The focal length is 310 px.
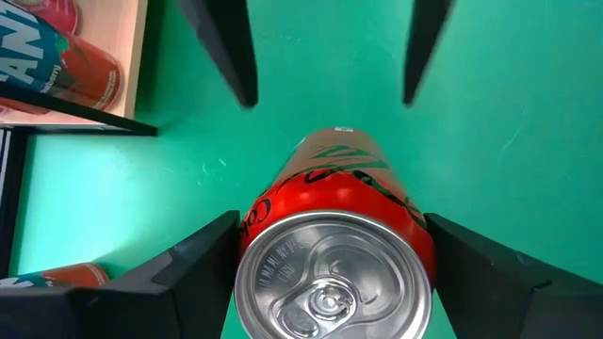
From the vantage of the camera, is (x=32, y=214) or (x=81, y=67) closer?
(x=81, y=67)

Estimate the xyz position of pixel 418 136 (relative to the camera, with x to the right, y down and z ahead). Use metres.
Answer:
(0.097, -0.031, 0.259)

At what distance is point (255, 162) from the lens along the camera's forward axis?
296 mm

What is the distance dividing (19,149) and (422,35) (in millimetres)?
475

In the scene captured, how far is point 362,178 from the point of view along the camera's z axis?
0.08 m

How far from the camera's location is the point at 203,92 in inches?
12.59

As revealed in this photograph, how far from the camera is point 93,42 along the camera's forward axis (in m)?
0.30

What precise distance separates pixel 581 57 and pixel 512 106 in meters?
0.06

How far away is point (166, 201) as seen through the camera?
12.49 inches

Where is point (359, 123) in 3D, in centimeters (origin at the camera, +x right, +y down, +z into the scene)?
(4.9, -4.3, 27.3)

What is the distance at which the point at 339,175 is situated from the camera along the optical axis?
8.4 cm

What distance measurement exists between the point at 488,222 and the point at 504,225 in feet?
0.04

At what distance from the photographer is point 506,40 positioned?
0.25 m

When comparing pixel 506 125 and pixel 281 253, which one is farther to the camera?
pixel 506 125

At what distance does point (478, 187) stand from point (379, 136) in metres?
0.09

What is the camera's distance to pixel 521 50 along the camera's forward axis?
24.6 centimetres

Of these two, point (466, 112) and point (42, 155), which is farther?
point (42, 155)
